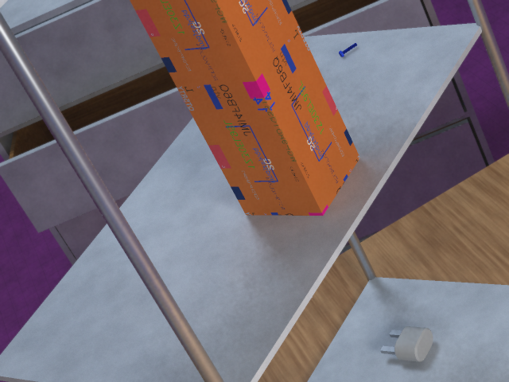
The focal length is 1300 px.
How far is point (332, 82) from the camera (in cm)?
111.1
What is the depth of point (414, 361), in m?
1.263
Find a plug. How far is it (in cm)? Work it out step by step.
Position in the image: (410, 344)
Endpoints: (405, 360), (408, 326)
Span in pixels = sqrt((408 - 405)^2 + (360 - 326)^2) = 34 px
True span: about 3.4 cm
Distance = focal length * true span / span in pixels = 1300 * 3.4 / 34 = 130.0 cm
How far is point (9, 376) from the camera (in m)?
0.966
